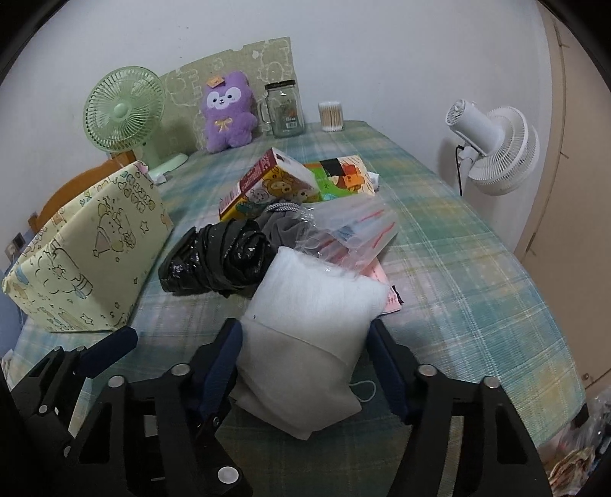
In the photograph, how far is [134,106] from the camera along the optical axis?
0.33 m

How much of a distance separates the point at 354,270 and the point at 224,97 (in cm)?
56.5

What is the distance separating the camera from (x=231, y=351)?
9.5 centimetres

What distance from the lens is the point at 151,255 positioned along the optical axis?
0.21m

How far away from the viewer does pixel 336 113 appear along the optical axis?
45.9 centimetres

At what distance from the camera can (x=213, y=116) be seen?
464mm

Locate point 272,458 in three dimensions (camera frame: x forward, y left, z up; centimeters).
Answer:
(8.4, 1.5, -9.5)

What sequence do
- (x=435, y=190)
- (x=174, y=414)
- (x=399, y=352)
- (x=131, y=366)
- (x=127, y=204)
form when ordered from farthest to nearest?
(x=435, y=190) → (x=127, y=204) → (x=131, y=366) → (x=399, y=352) → (x=174, y=414)

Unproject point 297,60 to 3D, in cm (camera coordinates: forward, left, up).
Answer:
(44.9, 1.6, 53.1)

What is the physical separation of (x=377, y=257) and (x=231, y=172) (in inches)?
12.07

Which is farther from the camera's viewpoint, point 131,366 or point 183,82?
point 183,82

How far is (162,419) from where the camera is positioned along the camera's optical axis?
47mm

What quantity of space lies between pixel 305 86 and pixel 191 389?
678mm

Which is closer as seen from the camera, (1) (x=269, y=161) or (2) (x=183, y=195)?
(1) (x=269, y=161)

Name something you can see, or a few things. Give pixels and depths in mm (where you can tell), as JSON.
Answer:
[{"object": "puffy white packet", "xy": [313, 306], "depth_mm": 112}, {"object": "clear zip bag", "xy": [351, 226]}, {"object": "snack box", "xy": [267, 183], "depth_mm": 160}, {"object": "white fan", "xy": [492, 149]}]

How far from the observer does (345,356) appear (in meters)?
0.10

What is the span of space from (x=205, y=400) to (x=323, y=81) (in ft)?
2.27

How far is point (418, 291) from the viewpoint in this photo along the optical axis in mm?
143
